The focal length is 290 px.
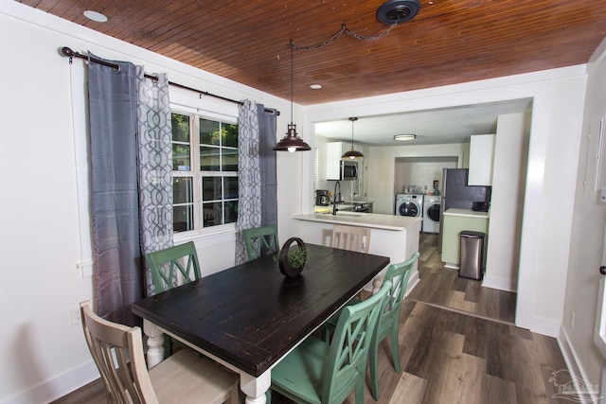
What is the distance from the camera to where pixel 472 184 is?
439 centimetres

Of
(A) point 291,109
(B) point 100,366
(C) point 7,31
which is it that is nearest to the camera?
(B) point 100,366

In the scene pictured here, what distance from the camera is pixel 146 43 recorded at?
2143 mm

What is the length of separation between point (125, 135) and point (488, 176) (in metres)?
4.50

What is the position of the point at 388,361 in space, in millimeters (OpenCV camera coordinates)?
(668, 1247, 2260)

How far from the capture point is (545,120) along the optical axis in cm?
257

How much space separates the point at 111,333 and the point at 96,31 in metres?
1.99

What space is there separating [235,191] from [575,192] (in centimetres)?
313

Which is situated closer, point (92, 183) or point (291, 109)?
point (92, 183)

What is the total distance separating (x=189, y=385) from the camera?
137 cm

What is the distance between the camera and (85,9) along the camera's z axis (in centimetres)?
169

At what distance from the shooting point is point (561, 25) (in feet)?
5.82

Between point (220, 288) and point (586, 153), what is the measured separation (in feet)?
9.60

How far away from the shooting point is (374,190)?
7.92m

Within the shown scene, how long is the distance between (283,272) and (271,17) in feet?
5.33

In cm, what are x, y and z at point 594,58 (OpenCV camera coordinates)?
(221, -109, 221)

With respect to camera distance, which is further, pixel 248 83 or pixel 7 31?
pixel 248 83

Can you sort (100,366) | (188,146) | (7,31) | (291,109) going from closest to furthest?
1. (100,366)
2. (7,31)
3. (188,146)
4. (291,109)

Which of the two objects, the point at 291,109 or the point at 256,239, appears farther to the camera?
the point at 291,109

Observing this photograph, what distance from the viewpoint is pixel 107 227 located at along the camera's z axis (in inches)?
77.6

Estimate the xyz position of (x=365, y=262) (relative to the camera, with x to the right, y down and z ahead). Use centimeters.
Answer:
(52, 50, 240)

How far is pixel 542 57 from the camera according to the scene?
2262 mm

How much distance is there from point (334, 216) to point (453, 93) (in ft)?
6.67
